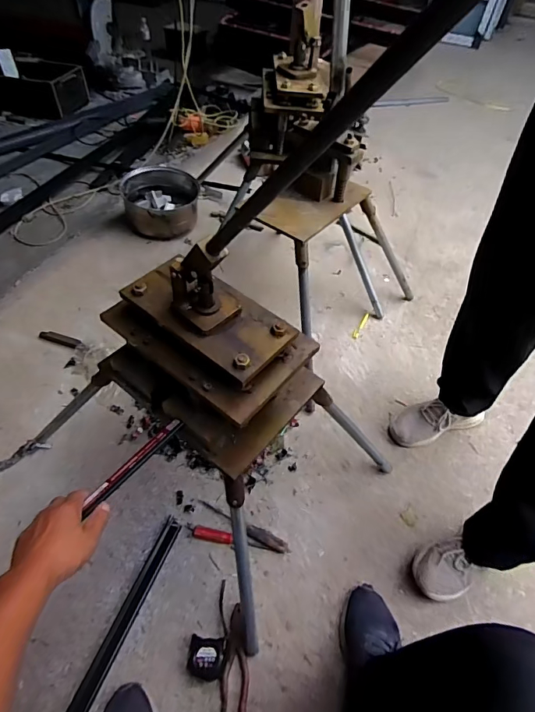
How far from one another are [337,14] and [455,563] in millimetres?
1118

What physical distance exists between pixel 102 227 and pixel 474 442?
1495 millimetres

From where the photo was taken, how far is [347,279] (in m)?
1.53

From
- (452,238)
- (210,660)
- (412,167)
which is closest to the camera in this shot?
(210,660)

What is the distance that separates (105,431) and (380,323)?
2.924 feet

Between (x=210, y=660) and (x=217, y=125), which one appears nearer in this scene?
(x=210, y=660)

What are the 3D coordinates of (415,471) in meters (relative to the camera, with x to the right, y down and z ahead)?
(0.372, 0.292, 1.092)

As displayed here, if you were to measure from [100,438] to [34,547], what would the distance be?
596 mm

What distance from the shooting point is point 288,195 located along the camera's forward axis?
46.13 inches

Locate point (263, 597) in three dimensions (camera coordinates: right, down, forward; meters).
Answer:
(-0.007, 0.502, 0.901)

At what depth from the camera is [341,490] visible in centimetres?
105.5

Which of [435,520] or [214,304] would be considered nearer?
[214,304]

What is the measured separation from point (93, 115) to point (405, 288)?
194.3 centimetres

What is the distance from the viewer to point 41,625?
33.49 inches

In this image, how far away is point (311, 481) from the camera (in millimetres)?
1065

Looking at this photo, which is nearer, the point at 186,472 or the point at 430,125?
the point at 186,472

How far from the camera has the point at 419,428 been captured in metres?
1.14

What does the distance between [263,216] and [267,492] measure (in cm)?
67.7

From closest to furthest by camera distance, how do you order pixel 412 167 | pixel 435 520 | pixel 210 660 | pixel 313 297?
pixel 210 660
pixel 435 520
pixel 313 297
pixel 412 167

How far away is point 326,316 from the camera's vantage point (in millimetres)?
1411

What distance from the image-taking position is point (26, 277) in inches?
57.78

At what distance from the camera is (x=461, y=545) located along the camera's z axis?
0.90 meters

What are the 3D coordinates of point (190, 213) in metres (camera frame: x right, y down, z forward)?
(-0.280, -0.521, 1.578)
